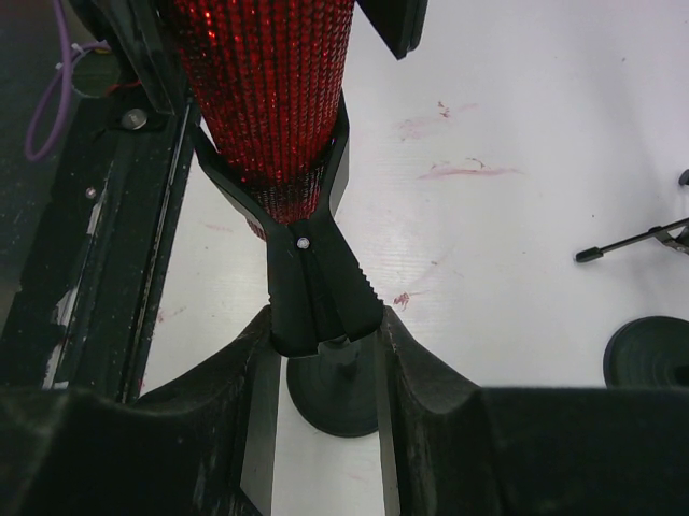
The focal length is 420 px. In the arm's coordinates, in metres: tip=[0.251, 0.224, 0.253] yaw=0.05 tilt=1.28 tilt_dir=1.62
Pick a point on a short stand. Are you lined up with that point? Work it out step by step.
Short stand: at (336, 409)
Going straight down, the gripper lands at: (330, 316)
Error right in the picture ≈ -0.008 m
Error up in the picture ≈ -0.015 m
Picture right, in the arm's axes = (cos(yaw), sin(yaw)) = (cos(0.05), sin(0.05)) = (0.999, 0.050)
Picture up, in the arm's axes = (-sin(yaw), cos(yaw)) = (-0.050, 0.999)
Move = error right · picture right + error up · picture up = -0.008 · (0.999, 0.050) + (-0.015) · (-0.050, 0.999) = (-0.007, -0.015) m
Target = tip + move = (0.251, 0.224) + (-0.007, -0.015) = (0.244, 0.209) m
Length of the move = √((-0.007)² + (-0.015)²) = 0.017 m
Lined up (within 0.02 m)? 0.017 < 0.02, so yes
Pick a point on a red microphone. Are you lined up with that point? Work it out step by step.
Red microphone: at (269, 86)
Going straight down, the gripper lands at: (330, 316)
Error right in the picture ≈ -0.009 m
Error up in the picture ≈ 0.032 m
Picture right, in the arm's axes = (cos(yaw), sin(yaw)) = (cos(0.05), sin(0.05)) = (0.999, 0.050)
Picture up, in the arm's axes = (-sin(yaw), cos(yaw)) = (-0.050, 0.999)
Move = error right · picture right + error up · picture up = -0.009 · (0.999, 0.050) + 0.032 · (-0.050, 0.999) = (-0.011, 0.032) m
Target = tip + move = (0.251, 0.224) + (-0.011, 0.032) = (0.240, 0.256) m
Length of the move = √((-0.011)² + 0.032²) = 0.034 m
Lined up (within 0.02 m)? 0.034 ≥ 0.02, so no
